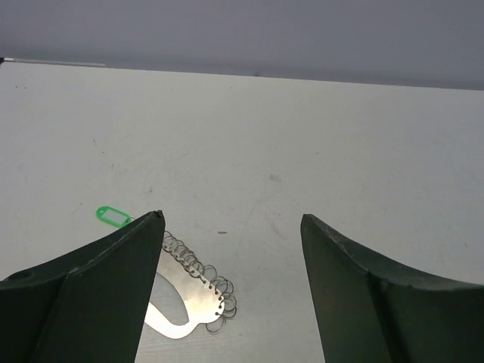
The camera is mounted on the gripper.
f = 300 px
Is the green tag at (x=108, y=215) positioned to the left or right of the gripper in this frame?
Left
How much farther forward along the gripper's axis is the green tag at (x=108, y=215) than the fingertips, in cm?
14.4 cm
